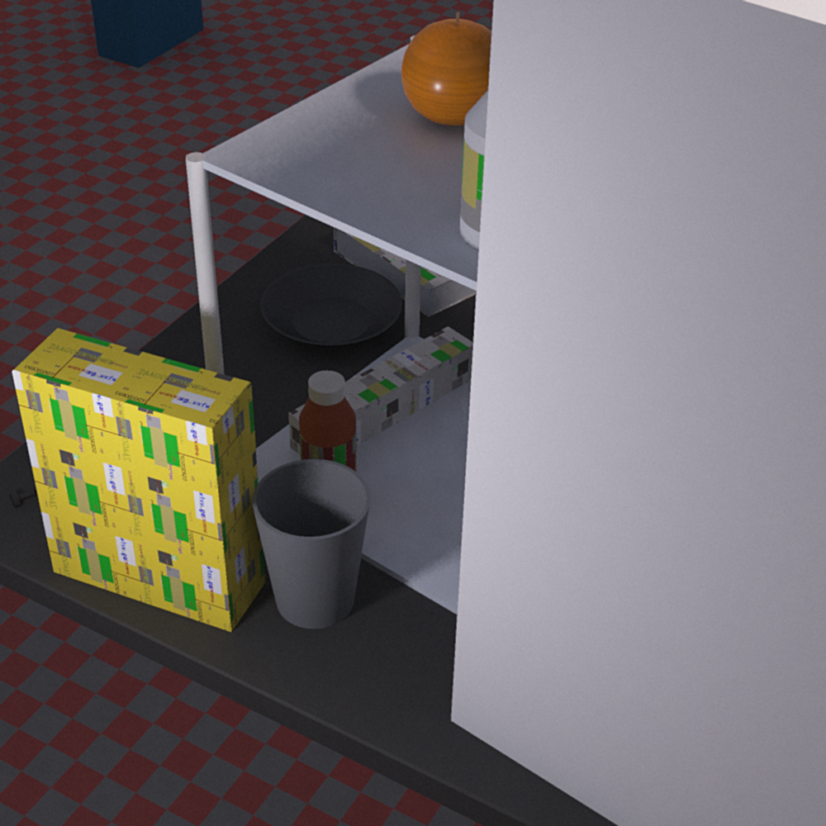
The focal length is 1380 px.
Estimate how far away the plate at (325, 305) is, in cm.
140.9
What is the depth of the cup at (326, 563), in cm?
110.4
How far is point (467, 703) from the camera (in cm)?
101.3
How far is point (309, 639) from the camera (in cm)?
109.7
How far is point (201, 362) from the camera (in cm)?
137.3
